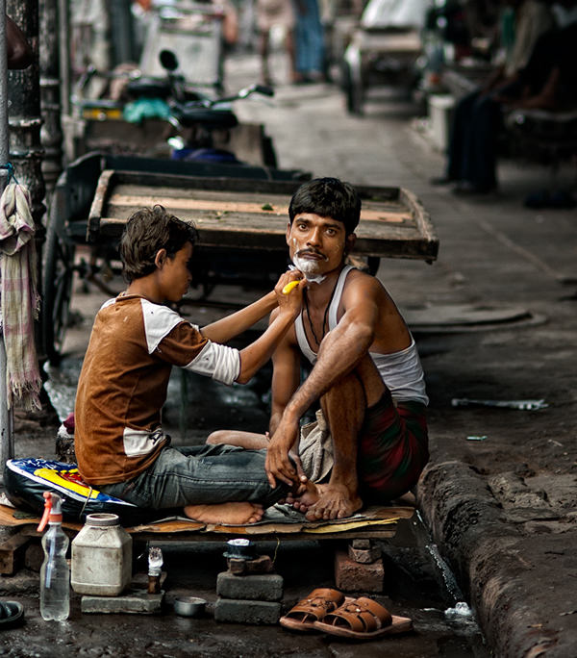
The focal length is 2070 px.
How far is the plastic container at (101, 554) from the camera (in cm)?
689.1
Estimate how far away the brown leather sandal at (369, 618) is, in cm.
663.3
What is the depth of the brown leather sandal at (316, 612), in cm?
677.3
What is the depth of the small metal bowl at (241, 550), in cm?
697.7
